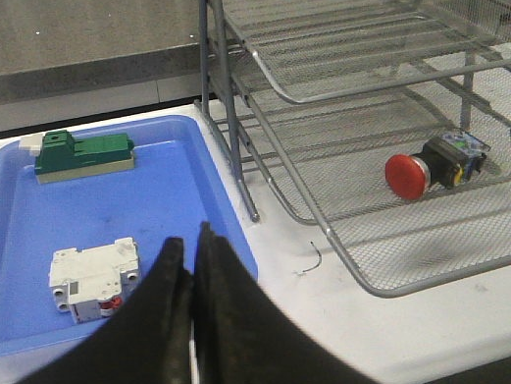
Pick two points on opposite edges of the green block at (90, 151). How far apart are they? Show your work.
Real span ≈ 11.6 cm
Edges: (36, 158), (133, 147)
Apparent span = √((133 - 36)² + (158 - 147)²) = 98 px
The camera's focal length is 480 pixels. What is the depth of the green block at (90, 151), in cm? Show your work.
Depth = focal length × real span / apparent span = 480 × 11.6 / 98 = 56.8 cm
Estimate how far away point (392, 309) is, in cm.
40.8
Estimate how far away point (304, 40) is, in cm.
51.4
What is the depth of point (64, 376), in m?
0.063
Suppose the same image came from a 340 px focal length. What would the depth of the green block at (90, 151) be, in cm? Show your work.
Depth = focal length × real span / apparent span = 340 × 11.6 / 98 = 40.2 cm
